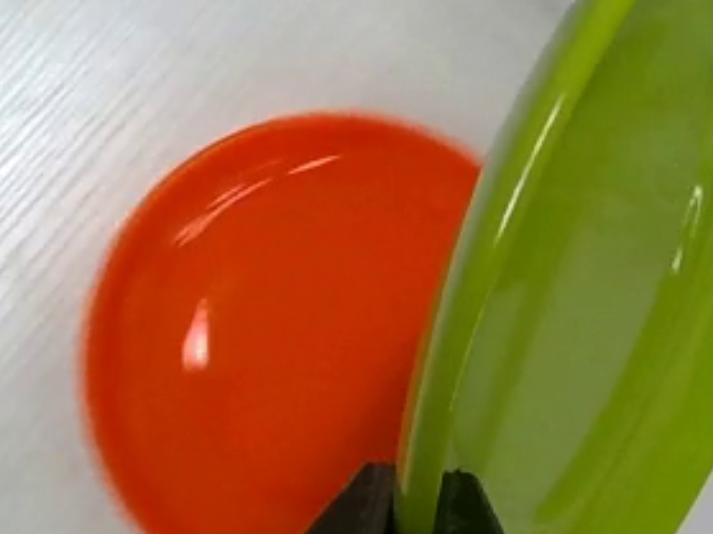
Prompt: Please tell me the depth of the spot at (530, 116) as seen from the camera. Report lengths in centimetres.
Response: ~11.0 centimetres

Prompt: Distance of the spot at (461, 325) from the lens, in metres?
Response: ~0.112 metres

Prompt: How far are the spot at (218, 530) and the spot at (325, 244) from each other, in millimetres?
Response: ~91 millimetres

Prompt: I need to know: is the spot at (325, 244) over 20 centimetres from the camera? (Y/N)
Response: Y

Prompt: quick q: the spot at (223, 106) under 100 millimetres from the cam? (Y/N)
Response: N

